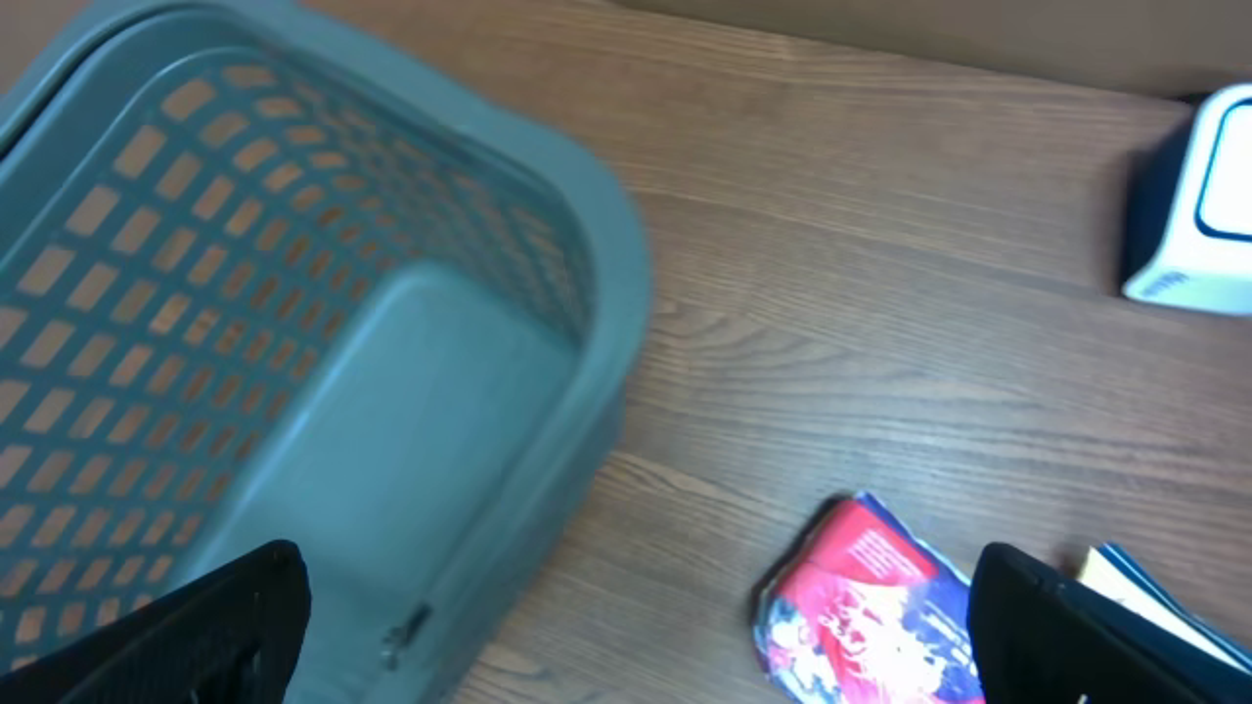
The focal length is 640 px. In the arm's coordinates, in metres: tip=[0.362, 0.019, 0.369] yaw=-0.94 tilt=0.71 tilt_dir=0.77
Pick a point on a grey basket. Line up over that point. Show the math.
Grey basket: pixel (323, 290)
Where the gripper would land: (689, 529)
Gap right in the picture ≈ -0.262 m
Gap up in the picture ≈ 0.167 m
Picture right, in the arm's axes = (cos(yaw), sin(yaw)) = (cos(-0.94), sin(-0.94)) = (0.590, -0.808)
Picture up, in the arm's axes = (-sin(yaw), cos(yaw)) = (0.808, 0.590)
Move = gap right · picture right + gap up · picture up = -0.262 · (0.590, -0.808) + 0.167 · (0.808, 0.590) = (-0.020, 0.310) m
Target = tip + move = (0.362, 0.019) + (-0.020, 0.310) = (0.342, 0.329) m
Length of the move = √((-0.020)² + 0.310²) = 0.311 m
Lined up already (within 0.02 m)? 0.311 ≥ 0.02, so no
